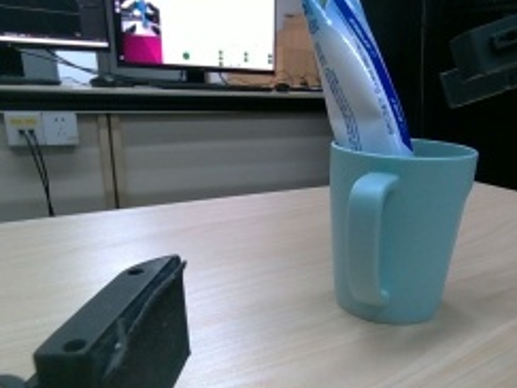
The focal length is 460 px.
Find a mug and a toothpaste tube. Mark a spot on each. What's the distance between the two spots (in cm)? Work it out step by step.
Mug: pixel (398, 195), depth: about 24.0 cm
Toothpaste tube: pixel (367, 116), depth: about 25.8 cm
Gap across the image: about 4.8 cm
Depth gap = 25.8 - 24.0 = 1.8 cm
Straight-line distance = sqrt(gap across the image^2 + depth gap^2) = sqrt(4.8^2 + 1.8^2) = 5.1 cm
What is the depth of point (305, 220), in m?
0.476
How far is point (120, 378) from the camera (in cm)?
7.0
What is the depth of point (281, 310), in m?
0.290
